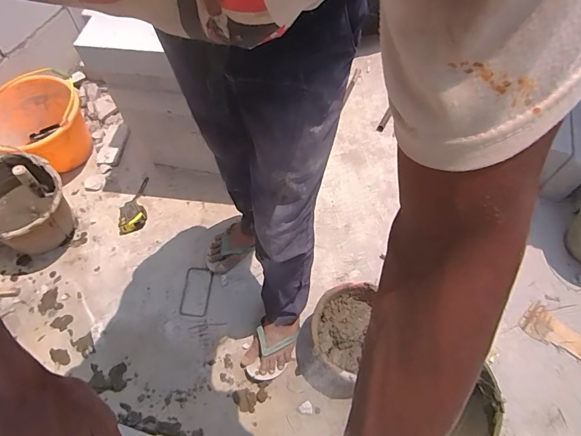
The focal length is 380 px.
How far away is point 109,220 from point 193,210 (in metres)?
0.262

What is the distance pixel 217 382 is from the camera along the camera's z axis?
1016 millimetres

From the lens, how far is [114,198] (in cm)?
125.7

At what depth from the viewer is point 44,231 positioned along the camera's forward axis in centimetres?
119.6

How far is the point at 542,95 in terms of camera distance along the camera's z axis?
0.147 meters

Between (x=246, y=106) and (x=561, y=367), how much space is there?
109.2 centimetres

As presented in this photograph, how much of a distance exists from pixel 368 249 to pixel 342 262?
0.312ft

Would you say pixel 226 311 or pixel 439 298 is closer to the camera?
pixel 439 298

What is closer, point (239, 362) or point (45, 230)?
point (239, 362)

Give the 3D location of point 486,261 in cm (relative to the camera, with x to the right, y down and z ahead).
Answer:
(10.2, 2.3, 19.4)

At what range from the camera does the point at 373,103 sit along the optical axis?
1.491 meters

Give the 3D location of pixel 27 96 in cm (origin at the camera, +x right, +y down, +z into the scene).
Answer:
(-87.2, -40.3, 128.7)

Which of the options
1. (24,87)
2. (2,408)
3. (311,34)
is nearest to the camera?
(2,408)

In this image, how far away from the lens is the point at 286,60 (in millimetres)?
461

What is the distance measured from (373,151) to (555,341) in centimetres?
81.4

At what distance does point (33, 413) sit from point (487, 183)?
0.356 metres

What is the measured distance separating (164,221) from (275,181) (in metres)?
0.742

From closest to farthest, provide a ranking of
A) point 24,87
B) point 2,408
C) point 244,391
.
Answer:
1. point 2,408
2. point 244,391
3. point 24,87

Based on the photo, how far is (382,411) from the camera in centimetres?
22.9

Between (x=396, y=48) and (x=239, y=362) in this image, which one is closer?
(x=396, y=48)

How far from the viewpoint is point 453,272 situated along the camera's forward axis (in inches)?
7.87

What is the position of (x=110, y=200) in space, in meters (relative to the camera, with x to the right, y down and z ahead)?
(-0.585, -0.056, 1.258)

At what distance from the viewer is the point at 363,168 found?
1.358m
